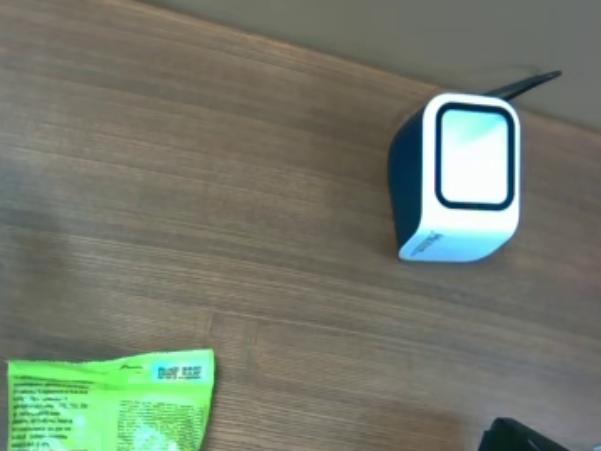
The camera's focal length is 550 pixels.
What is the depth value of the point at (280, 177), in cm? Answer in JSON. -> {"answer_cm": 48.8}
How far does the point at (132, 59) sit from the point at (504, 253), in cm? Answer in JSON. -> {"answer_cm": 38.3}
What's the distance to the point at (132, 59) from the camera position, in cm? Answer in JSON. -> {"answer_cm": 48.5}
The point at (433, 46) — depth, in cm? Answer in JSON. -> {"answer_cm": 54.8}
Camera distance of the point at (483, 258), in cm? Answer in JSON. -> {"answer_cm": 52.7}
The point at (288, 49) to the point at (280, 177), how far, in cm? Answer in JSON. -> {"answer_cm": 14.2}
